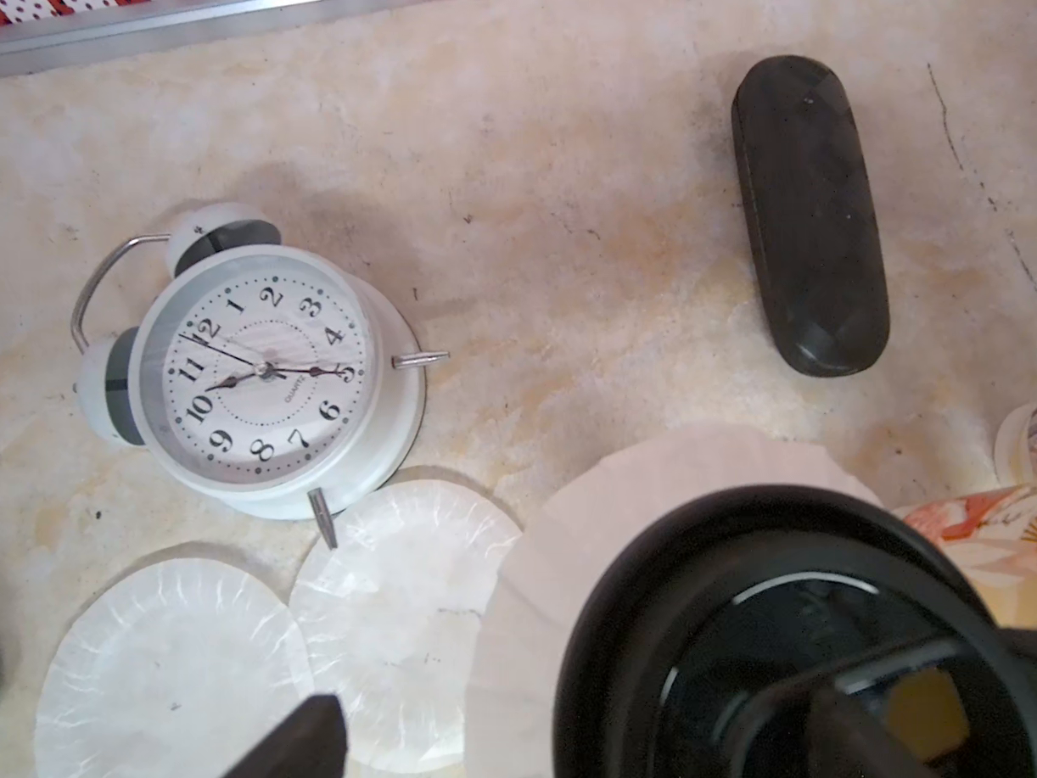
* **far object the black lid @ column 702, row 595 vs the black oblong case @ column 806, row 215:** The black oblong case
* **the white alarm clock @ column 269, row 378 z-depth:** 10 inches
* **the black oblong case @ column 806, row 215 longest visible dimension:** 6 inches
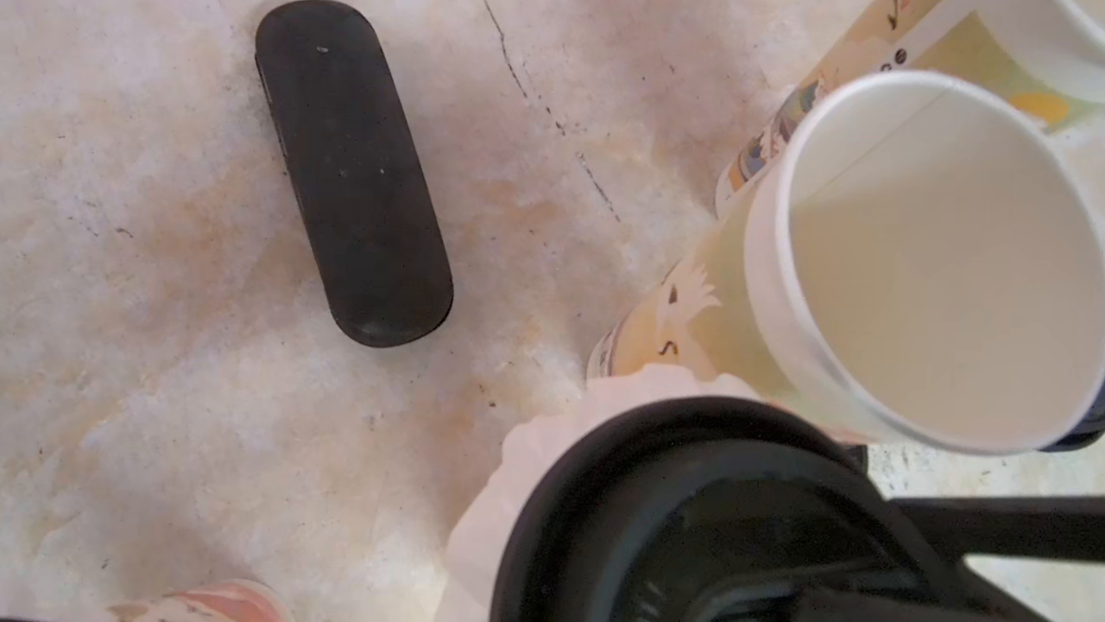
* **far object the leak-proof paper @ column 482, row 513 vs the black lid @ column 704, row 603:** The leak-proof paper
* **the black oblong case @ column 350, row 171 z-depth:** 10 inches
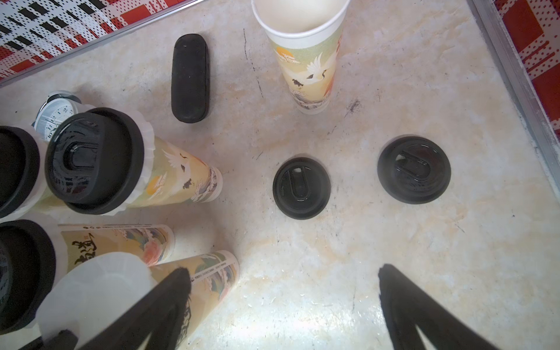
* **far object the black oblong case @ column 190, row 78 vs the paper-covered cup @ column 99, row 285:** The black oblong case
